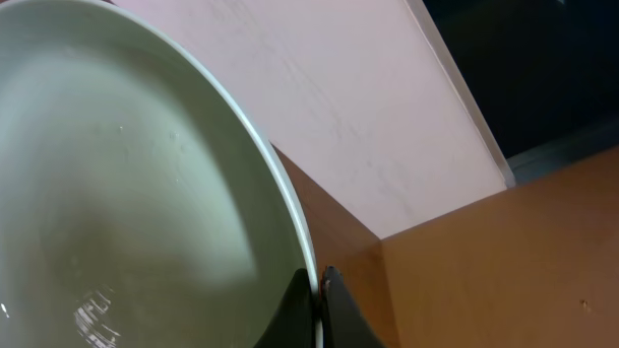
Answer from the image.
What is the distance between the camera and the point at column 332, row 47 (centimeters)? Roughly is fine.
55 cm, roughly.

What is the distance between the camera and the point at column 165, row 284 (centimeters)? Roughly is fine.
12 cm, roughly.

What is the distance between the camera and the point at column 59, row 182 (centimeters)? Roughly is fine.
13 cm, roughly.

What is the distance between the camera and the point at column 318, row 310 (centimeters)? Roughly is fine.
8 cm, roughly.

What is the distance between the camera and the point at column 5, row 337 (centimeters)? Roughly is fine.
14 cm, roughly.

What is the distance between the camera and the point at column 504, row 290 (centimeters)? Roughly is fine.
71 cm, roughly.

